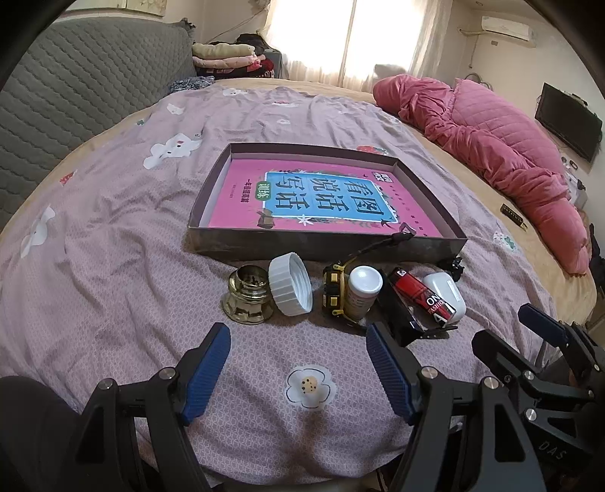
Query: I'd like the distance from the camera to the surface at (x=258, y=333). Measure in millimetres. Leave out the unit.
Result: 169
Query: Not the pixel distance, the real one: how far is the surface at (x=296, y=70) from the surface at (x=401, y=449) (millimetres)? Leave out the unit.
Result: 3063
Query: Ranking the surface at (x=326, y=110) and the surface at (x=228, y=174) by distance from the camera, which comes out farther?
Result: surface at (x=326, y=110)
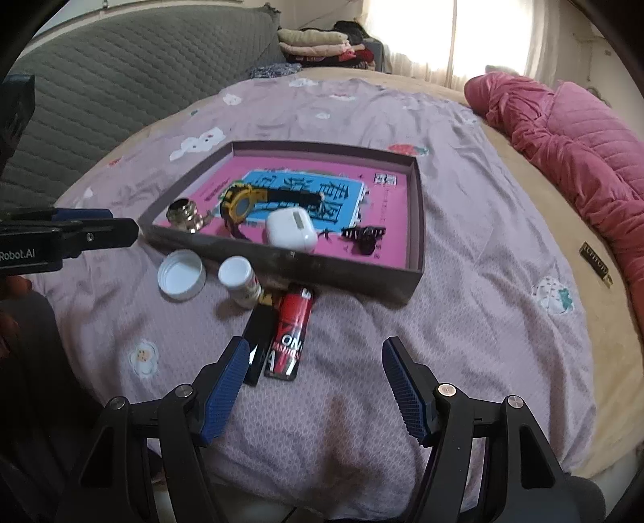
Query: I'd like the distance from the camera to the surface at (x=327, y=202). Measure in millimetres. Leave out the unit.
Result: 279
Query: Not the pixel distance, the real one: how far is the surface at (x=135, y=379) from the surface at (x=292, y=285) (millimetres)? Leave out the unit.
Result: 166
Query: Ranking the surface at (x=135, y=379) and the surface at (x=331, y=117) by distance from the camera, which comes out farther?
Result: surface at (x=331, y=117)
